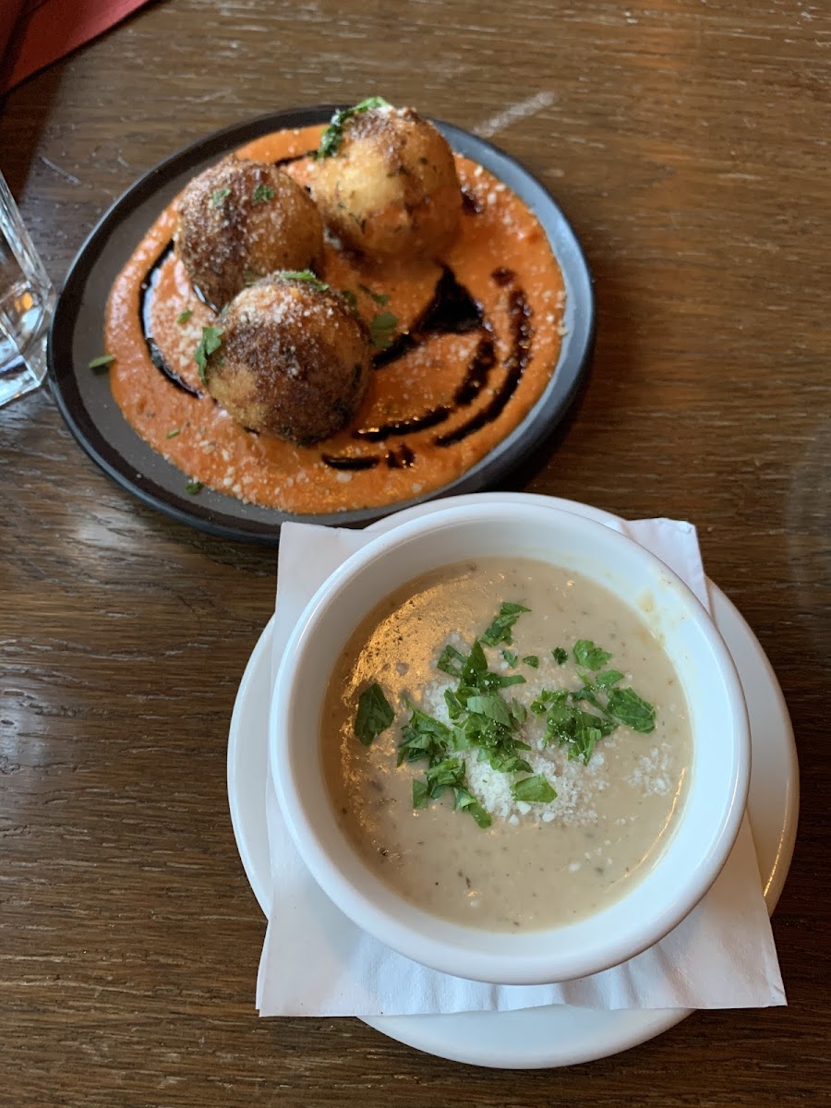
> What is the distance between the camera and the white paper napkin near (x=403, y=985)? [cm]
31.6 cm
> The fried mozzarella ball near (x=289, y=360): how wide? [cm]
5.8 cm
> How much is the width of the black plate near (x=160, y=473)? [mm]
198 mm
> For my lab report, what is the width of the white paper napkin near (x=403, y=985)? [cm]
13.3 cm
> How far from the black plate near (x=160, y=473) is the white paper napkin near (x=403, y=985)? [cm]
20.0 cm
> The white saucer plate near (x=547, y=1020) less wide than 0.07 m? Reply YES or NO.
NO
